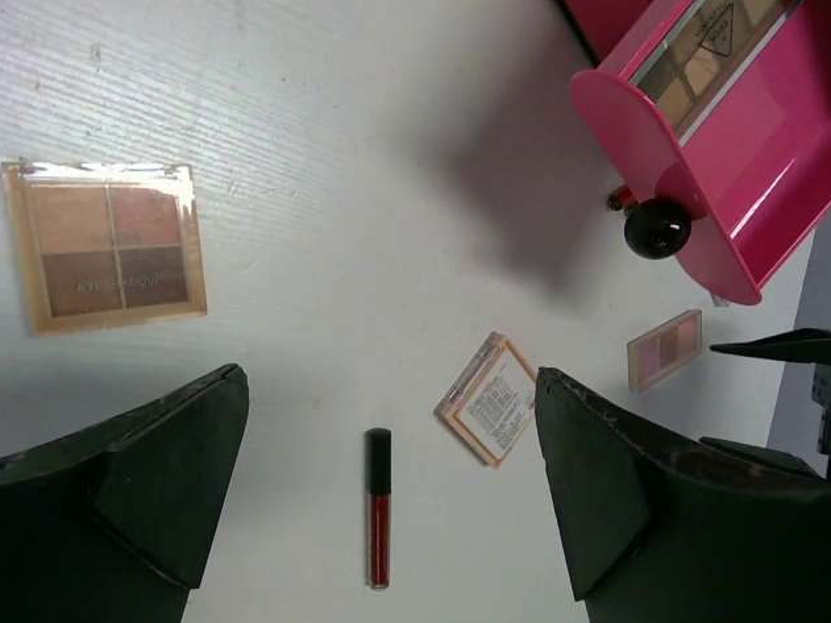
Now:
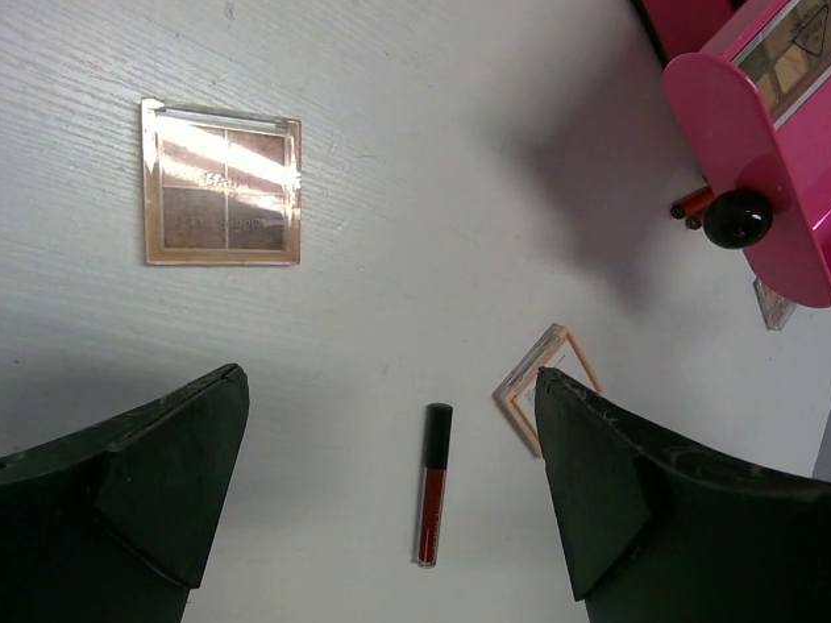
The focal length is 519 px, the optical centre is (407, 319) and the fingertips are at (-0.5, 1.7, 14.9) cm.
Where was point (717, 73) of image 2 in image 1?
[617, 91]
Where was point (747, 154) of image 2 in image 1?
[659, 165]
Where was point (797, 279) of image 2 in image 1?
[724, 280]
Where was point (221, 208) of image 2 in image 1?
[112, 268]
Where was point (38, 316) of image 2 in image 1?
out of view
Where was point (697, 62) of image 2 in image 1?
[597, 80]
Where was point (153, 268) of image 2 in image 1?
[43, 338]
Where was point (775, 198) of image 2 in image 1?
[691, 206]
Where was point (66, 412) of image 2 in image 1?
out of view
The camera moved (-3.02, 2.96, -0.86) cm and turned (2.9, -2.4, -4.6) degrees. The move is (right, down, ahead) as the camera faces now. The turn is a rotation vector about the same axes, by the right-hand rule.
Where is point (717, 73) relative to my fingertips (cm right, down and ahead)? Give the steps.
In image 1: (617, 91)
Lens distortion: small
Corrected for the turn = (617, 91) rotated by (-2.9, 2.4, 4.6) degrees = (655, 136)
Disparity in y = 136 - 73 = 63 px
Pixels from centre = 136 - 319 = -183 px
Depth = (focal length * move down - pixels from centre * move ahead) / disparity = (519 * 2.96 - (-183) * (-0.86)) / 63 = (1536.24 - 157.38) / 63 = 1378.86 / 63 = 21.9 cm
Right of the camera: about 13.3 cm
Down from the camera: about -10.6 cm
From the fingertips = (right, down, depth) - fingertips = (13.3, -10.6, 21.9) - (-0.5, 1.7, 14.9) = (13.8, -12.3, 7.0) cm
If I closed now, would that point be between the fingertips? no
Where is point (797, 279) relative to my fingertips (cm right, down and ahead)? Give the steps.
In image 1: (724, 280)
Lens distortion: small
Corrected for the turn = (724, 280) rotated by (-2.9, 2.4, 4.6) degrees = (755, 333)
Disparity in y = 333 - 279 = 54 px
Pixels from centre = 333 - 319 = 14 px
Depth = (focal length * move down - pixels from centre * move ahead) / disparity = (519 * 2.96 - 14 * (-0.86)) / 54 = (1536.24 - (-12.04)) / 54 = 1548.28 / 54 = 28.7 cm
Right of the camera: about 21.9 cm
Down from the camera: about -2.2 cm
From the fingertips = (right, down, depth) - fingertips = (21.9, -2.2, 28.7) - (-0.5, 1.7, 14.9) = (22.4, -3.9, 13.8) cm
If I closed now, would that point be between the fingertips? no
